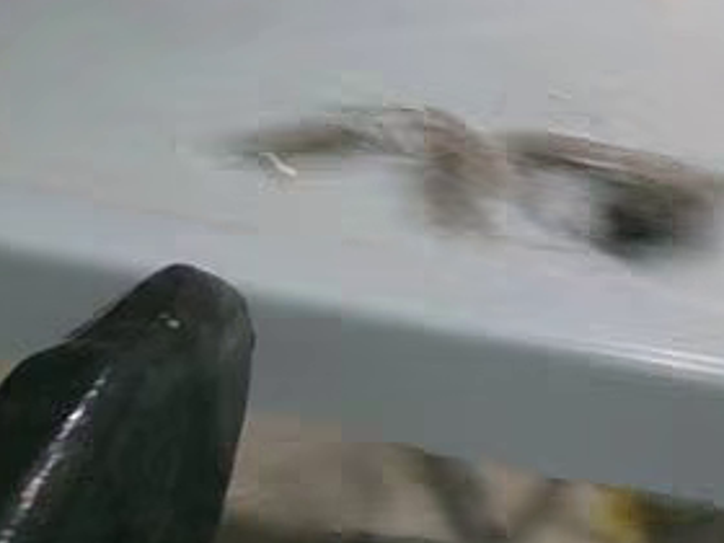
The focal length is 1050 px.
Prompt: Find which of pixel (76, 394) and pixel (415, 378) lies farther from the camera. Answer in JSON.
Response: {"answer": "pixel (415, 378)"}

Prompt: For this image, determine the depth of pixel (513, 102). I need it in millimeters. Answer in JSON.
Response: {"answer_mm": 429}

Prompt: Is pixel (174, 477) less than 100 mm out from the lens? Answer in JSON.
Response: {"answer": true}

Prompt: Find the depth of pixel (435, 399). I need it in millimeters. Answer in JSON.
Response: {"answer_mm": 287}

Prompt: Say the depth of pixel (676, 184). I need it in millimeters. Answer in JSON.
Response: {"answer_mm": 356}

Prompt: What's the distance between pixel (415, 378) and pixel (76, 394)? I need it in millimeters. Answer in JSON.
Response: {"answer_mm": 215}

